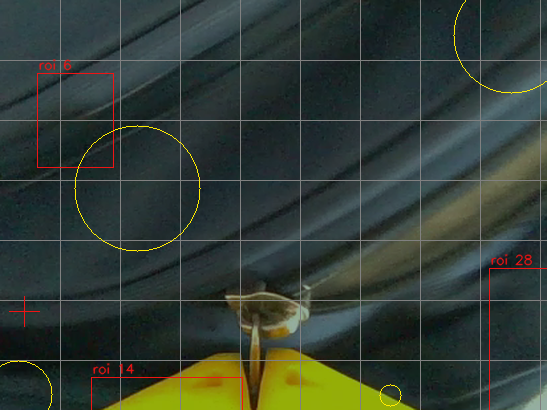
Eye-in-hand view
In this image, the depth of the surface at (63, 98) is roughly 3.9 inches.
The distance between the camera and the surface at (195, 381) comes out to 3.1 inches.
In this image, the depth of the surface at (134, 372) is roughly 3.9 inches.
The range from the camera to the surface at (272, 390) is 3.0 inches.
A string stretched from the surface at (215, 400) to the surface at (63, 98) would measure 2.5 inches.
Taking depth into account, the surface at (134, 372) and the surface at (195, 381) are 1.0 inches apart.
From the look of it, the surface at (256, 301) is 3.3 inches from the camera.
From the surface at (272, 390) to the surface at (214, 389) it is 0.3 inches.
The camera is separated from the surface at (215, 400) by 2.9 inches.
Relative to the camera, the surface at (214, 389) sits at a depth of 3.0 inches.
